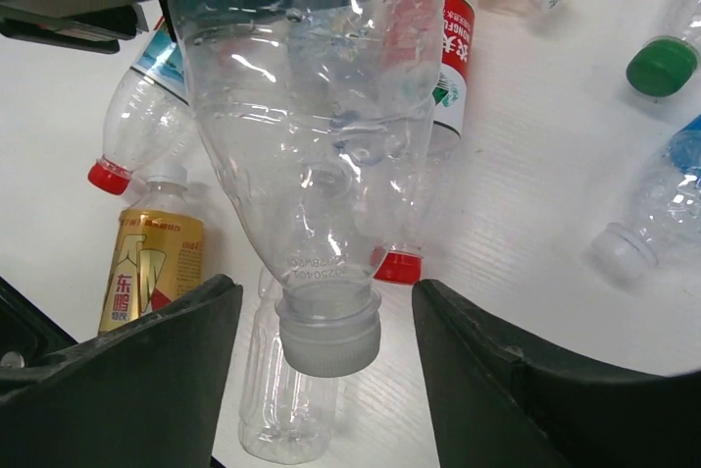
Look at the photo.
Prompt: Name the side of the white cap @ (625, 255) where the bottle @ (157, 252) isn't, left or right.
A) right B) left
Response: A

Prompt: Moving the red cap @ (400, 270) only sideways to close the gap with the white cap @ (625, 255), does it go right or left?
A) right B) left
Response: A

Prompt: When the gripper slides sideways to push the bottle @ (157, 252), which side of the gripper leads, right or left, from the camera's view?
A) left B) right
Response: A

